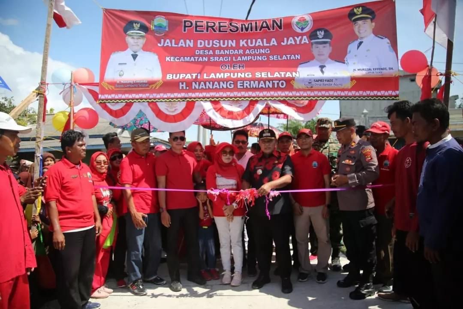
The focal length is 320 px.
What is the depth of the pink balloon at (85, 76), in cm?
589.5
